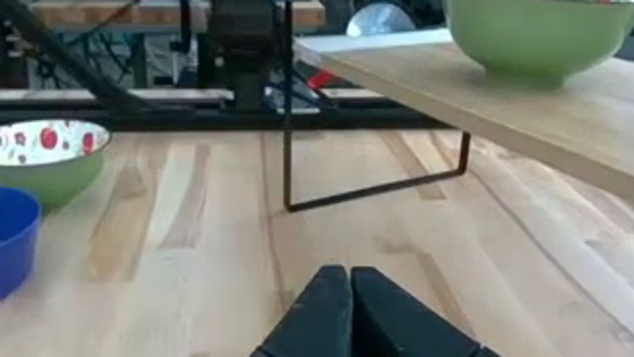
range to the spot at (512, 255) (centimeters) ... 50
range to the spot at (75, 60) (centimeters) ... 73
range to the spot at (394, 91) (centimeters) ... 40
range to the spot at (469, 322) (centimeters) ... 41
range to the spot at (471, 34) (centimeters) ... 37
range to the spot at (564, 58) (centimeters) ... 36
